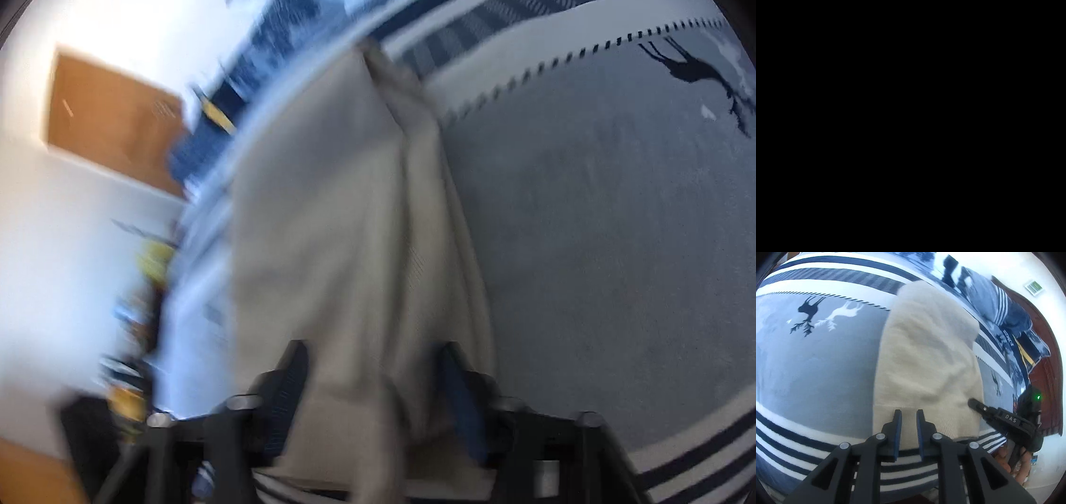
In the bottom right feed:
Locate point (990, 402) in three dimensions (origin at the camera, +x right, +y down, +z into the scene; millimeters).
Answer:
(257, 69, 311)

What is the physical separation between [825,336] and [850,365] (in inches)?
2.39

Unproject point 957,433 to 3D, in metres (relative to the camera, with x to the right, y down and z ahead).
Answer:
(0.077, 0.083, 0.167)

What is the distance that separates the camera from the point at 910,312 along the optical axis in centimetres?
16.5

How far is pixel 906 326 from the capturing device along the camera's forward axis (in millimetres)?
160

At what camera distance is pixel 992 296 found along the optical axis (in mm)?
438

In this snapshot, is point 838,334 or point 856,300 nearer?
point 838,334

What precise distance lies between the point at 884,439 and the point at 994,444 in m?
0.394

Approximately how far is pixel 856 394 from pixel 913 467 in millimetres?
129

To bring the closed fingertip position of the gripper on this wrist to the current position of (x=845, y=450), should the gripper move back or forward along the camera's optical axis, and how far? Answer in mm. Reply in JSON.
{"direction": "back", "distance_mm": 70}

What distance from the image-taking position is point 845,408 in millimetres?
120

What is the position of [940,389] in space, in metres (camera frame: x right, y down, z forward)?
(0.045, 0.012, 0.171)

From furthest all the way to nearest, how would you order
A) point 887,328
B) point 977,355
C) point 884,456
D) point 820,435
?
1. point 977,355
2. point 887,328
3. point 820,435
4. point 884,456

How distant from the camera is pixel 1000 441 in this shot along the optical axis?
297 millimetres

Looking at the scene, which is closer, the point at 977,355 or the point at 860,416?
the point at 860,416

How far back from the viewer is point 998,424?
16.4 cm

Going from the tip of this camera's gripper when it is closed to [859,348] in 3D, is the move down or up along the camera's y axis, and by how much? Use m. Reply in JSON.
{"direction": "up", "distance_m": 0.080}

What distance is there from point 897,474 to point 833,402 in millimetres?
125

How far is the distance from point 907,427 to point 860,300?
232mm

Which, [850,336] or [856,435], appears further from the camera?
[850,336]

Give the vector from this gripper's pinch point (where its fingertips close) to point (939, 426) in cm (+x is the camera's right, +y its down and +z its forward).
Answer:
(4.1, 2.8, 2.5)

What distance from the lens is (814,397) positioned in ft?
0.337

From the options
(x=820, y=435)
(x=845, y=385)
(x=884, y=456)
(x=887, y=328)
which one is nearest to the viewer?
(x=884, y=456)

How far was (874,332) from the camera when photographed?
0.169 m

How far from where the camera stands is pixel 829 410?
10.8 cm

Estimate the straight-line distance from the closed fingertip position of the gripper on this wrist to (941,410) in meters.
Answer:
0.058

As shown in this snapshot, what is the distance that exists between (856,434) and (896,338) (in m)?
0.131
